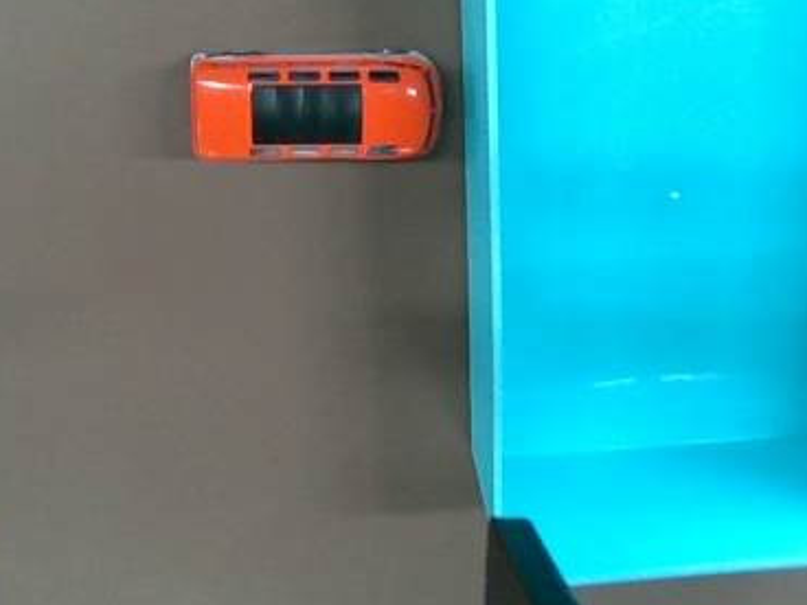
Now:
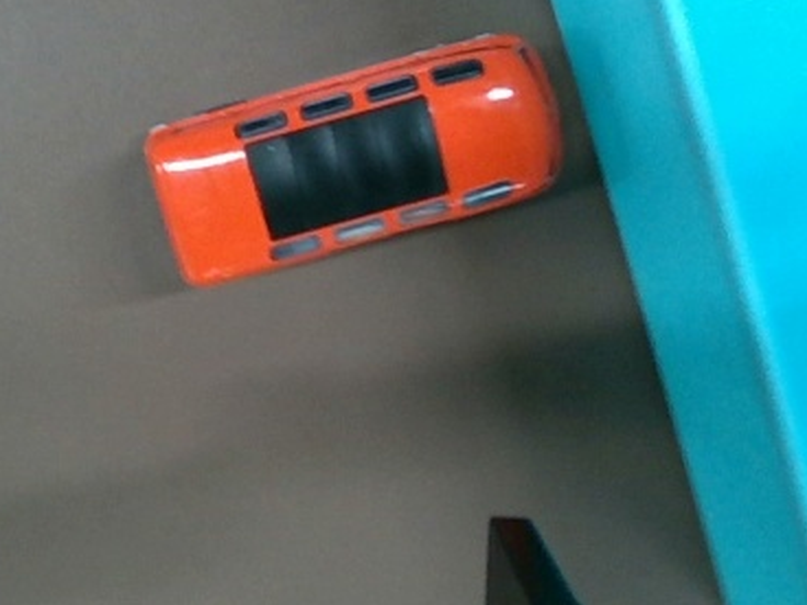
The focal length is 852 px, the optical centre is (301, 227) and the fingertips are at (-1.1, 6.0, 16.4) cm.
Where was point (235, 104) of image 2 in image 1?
[253, 54]
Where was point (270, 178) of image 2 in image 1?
[261, 108]
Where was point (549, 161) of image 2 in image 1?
[425, 140]
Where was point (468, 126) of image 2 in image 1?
[382, 108]
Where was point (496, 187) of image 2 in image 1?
[389, 147]
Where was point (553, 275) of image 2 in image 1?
[418, 209]
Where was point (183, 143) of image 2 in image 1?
[216, 72]
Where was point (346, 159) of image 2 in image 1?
[307, 108]
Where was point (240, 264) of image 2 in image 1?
[230, 152]
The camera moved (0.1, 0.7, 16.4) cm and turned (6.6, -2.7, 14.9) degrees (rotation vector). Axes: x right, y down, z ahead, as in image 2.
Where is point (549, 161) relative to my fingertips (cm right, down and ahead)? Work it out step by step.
Same point in image 1: (425, 140)
Lens distortion: small
Without the rotation = (425, 140) rotated by (-6.6, 2.7, -14.9) degrees = (451, 203)
Shift in x = 451 - 549 = -98 px
Pixels from centre = 451 - 301 = 150 px
Depth = (focal length × move right - pixels from centre × move ahead) / shift = (852 × 0.1 - 150 × 16.4) / (-98) = (85.2 - 2460) / (-98) = -2374.8 / (-98) = 24.2 cm
Right of the camera = (x - centre x) × depth / focal length = (549 - 301) × 24.2 / 852 = 7.0 cm
Down from the camera = (y - centre y) × depth / focal length = (161 - 227) × 24.2 / 852 = -1.9 cm
Offset = (right, down, depth) - fingertips = (7.0, -1.9, 24.2) - (-1.1, 6.0, 16.4) = (8.1, -7.9, 7.8) cm
Between the fingers? no
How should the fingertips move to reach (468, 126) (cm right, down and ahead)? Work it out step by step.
Same point in image 1: (382, 108)
Lens distortion: small
Without the rotation = (382, 108) rotated by (-6.6, 2.7, -14.9) degrees = (401, 184)
Shift in x = 401 - 468 = -67 px
Pixels from centre = 401 - 301 = 100 px
Depth = (focal length × move right - pixels from centre × move ahead) / shift = (852 × 0.1 - 100 × 16.4) / (-67) = (85.2 - 1640) / (-67) = -1554.8 / (-67) = 23.2 cm
Right of the camera = (x - centre x) × depth / focal length = (468 - 301) × 23.2 / 852 = 4.5 cm
Down from the camera = (y - centre y) × depth / focal length = (126 - 227) × 23.2 / 852 = -2.8 cm
Offset = (right, down, depth) - fingertips = (4.5, -2.8, 23.2) - (-1.1, 6.0, 16.4) = (5.6, -8.8, 6.8) cm
Between the fingers? no
